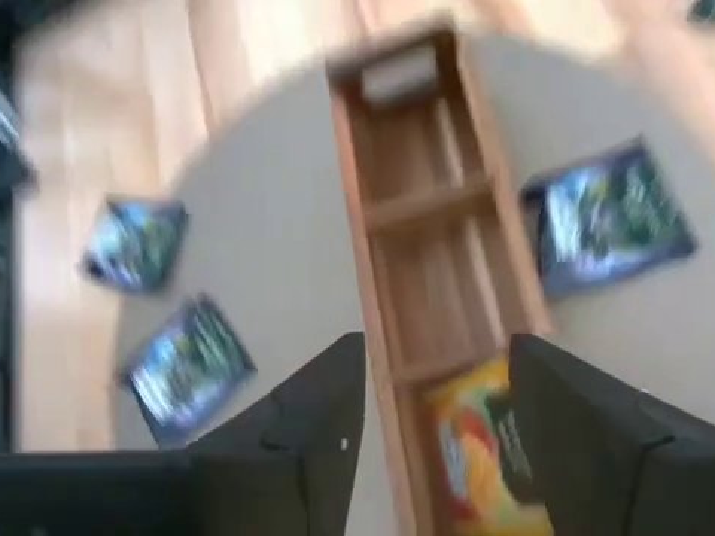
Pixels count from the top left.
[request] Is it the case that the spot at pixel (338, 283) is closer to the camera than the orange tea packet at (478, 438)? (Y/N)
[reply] N
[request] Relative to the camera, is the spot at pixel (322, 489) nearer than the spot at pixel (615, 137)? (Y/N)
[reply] Y
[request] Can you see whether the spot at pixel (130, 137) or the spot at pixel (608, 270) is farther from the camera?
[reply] the spot at pixel (130, 137)
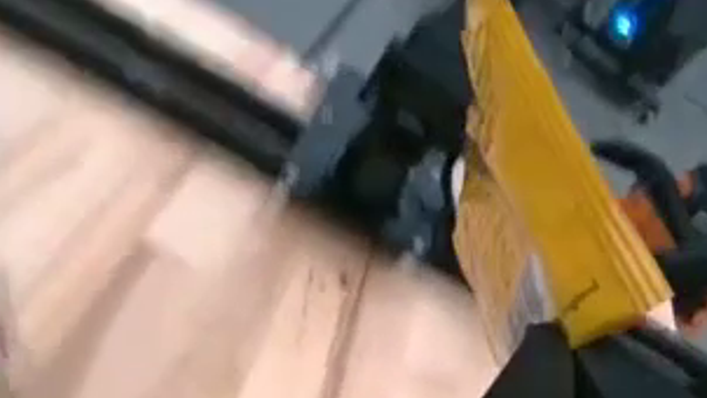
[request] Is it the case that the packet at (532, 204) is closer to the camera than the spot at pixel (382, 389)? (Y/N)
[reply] Y
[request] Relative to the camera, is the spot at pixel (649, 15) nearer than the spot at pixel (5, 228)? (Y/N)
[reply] N
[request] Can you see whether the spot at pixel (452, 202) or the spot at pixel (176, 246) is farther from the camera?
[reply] the spot at pixel (452, 202)
